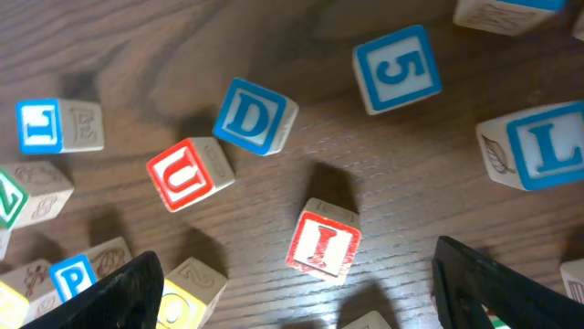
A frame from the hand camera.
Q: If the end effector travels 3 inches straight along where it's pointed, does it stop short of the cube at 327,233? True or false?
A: false
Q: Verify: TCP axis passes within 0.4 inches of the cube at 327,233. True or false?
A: false
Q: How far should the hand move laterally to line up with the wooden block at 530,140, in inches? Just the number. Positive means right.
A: 3.9
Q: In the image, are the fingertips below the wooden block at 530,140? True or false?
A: true
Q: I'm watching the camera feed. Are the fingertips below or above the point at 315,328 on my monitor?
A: above
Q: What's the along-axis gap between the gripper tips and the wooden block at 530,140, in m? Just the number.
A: 0.041
